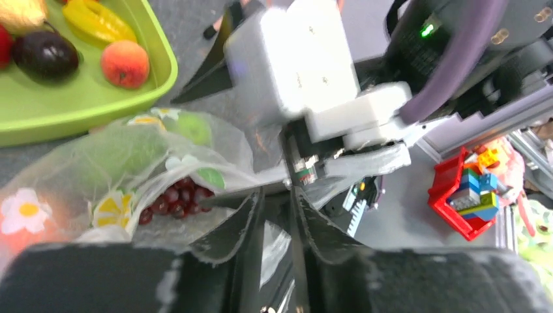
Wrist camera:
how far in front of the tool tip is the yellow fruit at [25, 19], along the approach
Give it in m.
~0.273 m

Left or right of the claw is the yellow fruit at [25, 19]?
left

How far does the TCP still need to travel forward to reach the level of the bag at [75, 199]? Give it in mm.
~49 mm

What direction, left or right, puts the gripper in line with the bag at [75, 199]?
left

